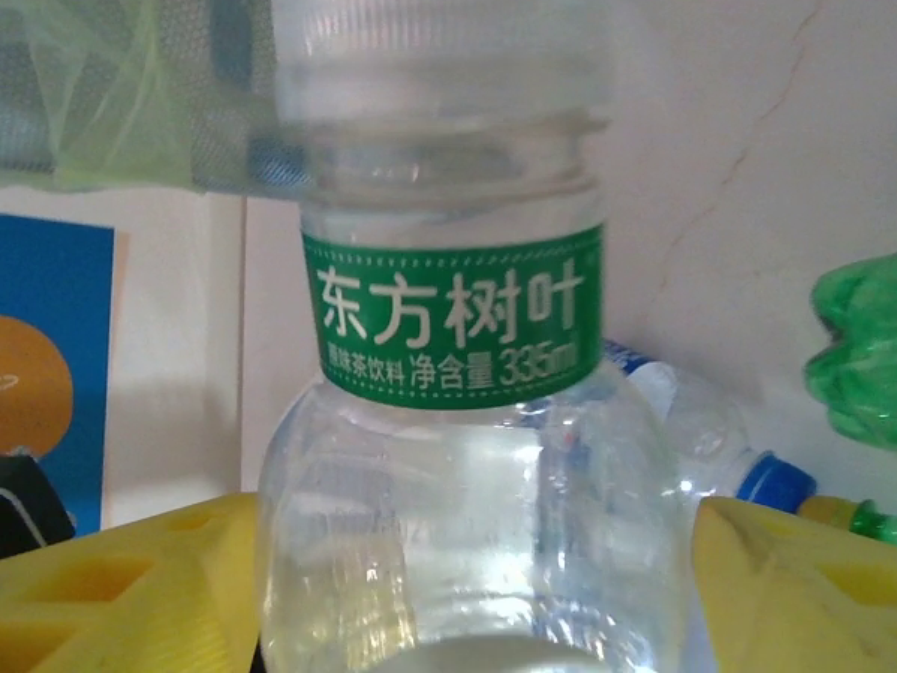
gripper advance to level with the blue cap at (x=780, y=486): 0.084 metres
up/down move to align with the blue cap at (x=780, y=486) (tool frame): down: 0.071 metres
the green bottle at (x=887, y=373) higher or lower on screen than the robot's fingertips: higher
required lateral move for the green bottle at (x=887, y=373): right
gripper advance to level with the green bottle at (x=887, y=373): 0.071 metres
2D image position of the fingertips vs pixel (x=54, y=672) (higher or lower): higher
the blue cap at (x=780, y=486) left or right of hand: right
